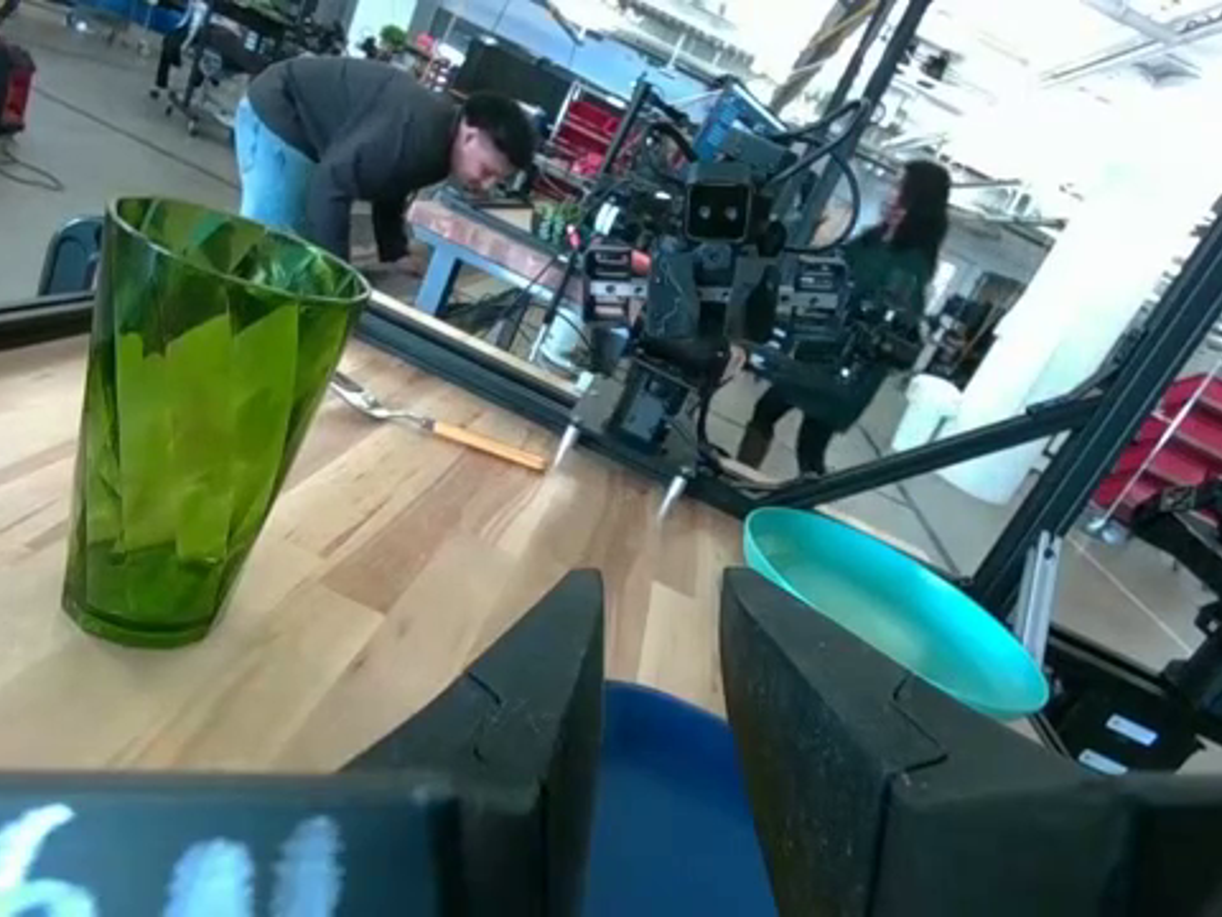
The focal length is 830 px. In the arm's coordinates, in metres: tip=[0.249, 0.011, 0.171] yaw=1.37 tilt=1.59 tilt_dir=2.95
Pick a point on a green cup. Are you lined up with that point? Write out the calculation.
Green cup: at (225, 304)
Where the gripper would land if it went straight down: below the image
Error right in the image: about -0.127 m
Error up in the image: about 0.171 m
Image right, in the arm's axes = (cos(yaw), sin(yaw)) = (cos(1.37), sin(1.37)) = (0.199, 0.980)
Image up, in the arm's axes = (-sin(yaw), cos(yaw)) = (-0.980, 0.199)
Move = error right * image right + error up * image up = -0.127 * (0.199, 0.980) + 0.171 * (-0.980, 0.199) = (-0.193, -0.090) m
New position = tip + move = (0.249, 0.011) + (-0.193, -0.090) = (0.056, -0.079) m
Length of the move = sqrt((-0.193)^2 + (-0.090)^2) = 0.213 m
Lined up (within 0.02 m)? 0.213 >= 0.02, so no
